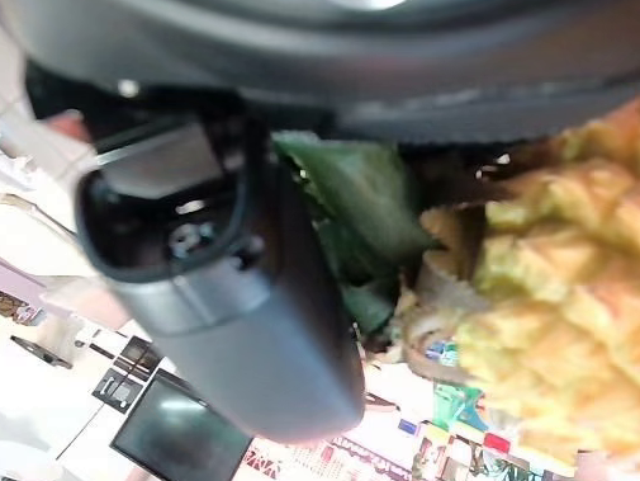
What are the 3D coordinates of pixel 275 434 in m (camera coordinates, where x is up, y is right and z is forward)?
(-0.045, -0.010, 0.085)

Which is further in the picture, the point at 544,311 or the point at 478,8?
the point at 544,311

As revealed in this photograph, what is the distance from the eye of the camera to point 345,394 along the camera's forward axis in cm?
8.1

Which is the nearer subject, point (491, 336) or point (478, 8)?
point (478, 8)

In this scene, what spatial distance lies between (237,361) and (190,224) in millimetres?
25

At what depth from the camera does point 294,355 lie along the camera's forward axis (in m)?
0.068

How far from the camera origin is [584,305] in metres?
0.065

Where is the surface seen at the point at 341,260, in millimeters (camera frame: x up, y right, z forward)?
(-5, 5, 88)

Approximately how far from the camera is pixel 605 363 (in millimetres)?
66

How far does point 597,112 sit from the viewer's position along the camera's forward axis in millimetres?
53

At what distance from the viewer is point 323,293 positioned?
0.236 ft

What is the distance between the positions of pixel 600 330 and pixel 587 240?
1.7cm

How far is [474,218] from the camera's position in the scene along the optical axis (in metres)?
0.080

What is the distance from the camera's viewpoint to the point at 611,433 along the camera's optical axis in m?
0.069

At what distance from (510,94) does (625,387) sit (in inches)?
2.30

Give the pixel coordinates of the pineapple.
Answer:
(606, 329)

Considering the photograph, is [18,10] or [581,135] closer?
[18,10]

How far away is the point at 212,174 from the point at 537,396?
0.251 feet
